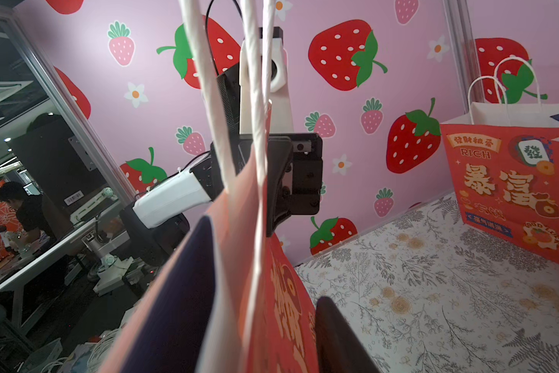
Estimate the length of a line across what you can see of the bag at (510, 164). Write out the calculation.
True span ≈ 27.8 cm
Edges: (491, 233), (527, 104)
Span in the image = √((527 - 491)² + (233 - 104)²) = 134 px
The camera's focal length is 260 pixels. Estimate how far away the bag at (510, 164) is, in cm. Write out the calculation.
Depth = focal length · true span / span in the image = 260 · 27.8 / 134 = 53.9 cm
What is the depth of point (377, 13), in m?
0.68
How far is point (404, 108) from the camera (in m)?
0.75
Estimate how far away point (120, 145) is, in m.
0.74
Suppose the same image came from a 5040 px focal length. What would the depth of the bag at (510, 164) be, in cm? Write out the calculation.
Depth = focal length · true span / span in the image = 5040 · 27.8 / 134 = 1045.6 cm
